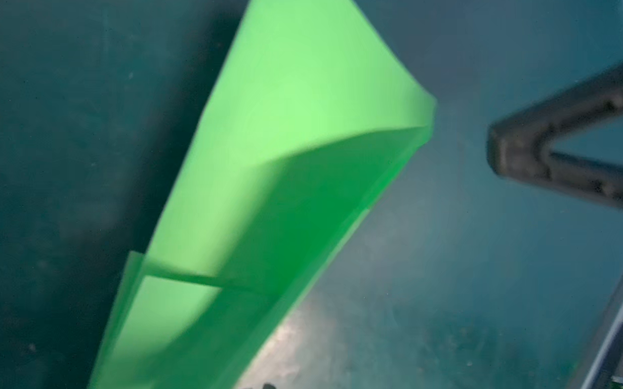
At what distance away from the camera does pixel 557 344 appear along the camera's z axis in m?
0.30

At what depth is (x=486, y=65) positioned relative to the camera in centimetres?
23.2

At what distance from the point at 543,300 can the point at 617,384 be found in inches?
5.84

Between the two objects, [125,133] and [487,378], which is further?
[487,378]

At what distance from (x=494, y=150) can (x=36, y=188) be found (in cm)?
14.5

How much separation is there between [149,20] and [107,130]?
0.04 meters

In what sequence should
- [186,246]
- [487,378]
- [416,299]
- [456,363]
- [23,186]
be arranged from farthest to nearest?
[487,378], [456,363], [416,299], [186,246], [23,186]

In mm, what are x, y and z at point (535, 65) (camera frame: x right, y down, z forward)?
(159, -88, 279)

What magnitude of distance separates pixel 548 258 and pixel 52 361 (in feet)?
1.05

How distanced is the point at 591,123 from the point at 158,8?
137 millimetres

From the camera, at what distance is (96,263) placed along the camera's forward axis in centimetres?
8.7

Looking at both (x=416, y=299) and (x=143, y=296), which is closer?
(x=143, y=296)

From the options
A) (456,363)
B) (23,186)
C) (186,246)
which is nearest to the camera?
(23,186)

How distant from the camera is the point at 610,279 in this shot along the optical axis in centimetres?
38.3

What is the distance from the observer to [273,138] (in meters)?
0.12

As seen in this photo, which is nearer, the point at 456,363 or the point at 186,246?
the point at 186,246

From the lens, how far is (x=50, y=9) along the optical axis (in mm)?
81

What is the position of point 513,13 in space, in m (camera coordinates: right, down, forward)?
(0.133, -0.115, 0.257)

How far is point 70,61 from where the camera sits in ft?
0.27

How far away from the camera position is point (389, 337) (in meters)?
0.17

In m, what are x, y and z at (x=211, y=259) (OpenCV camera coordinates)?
(-0.033, 0.020, 0.105)

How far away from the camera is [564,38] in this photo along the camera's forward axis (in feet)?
1.04

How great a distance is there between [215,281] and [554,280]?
28.9 cm
